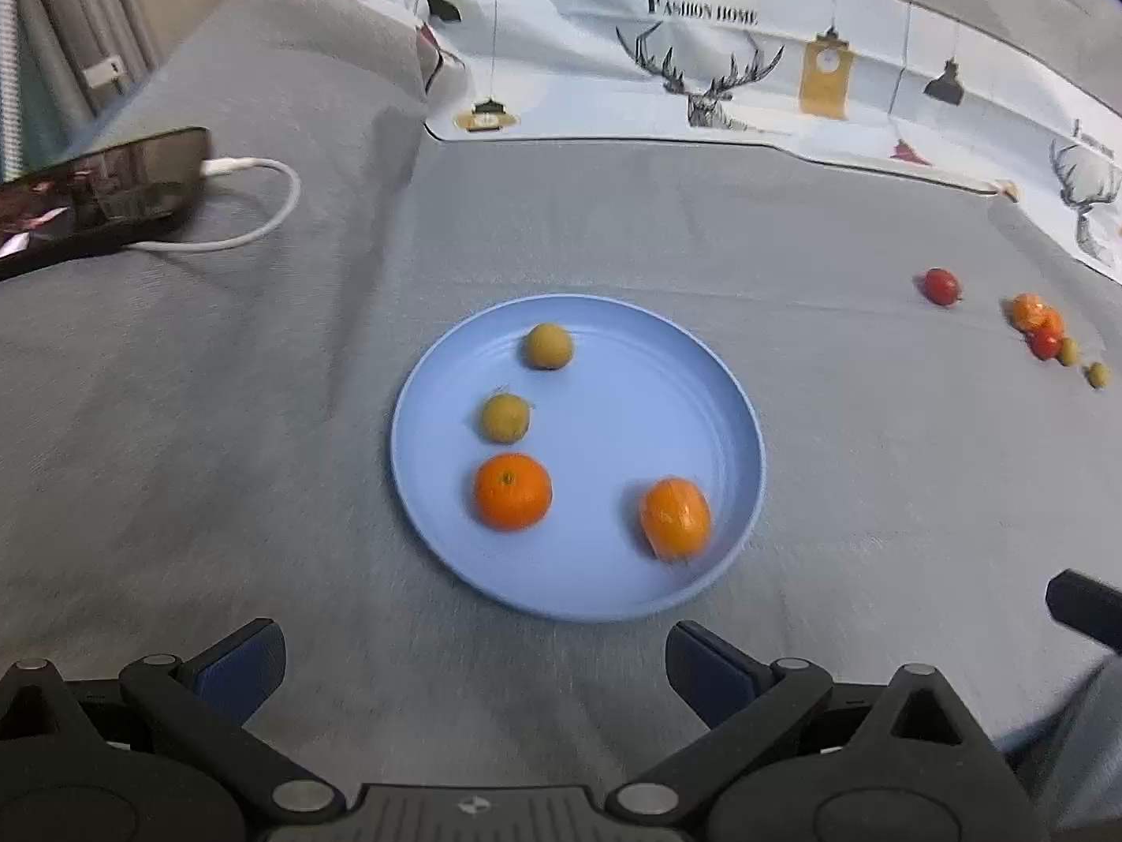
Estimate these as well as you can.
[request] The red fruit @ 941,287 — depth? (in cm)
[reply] approximately 36.5 cm
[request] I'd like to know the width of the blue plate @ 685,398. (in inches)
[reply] approximately 7.8 in
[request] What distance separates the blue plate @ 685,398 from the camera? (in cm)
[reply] approximately 32.6 cm
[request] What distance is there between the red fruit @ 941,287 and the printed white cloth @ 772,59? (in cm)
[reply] approximately 32.4 cm
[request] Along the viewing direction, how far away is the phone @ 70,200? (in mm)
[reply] approximately 199 mm
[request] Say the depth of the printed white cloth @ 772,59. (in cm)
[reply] approximately 46.2 cm
